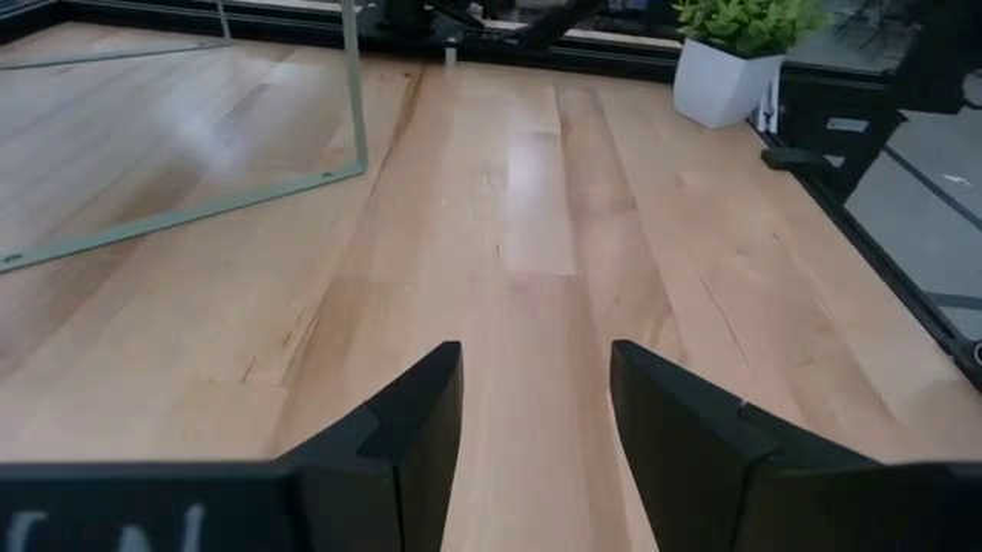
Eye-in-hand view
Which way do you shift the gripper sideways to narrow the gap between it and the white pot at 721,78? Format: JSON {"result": "right"}
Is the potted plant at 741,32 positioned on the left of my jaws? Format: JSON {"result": false}
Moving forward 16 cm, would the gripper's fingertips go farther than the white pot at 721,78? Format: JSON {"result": false}
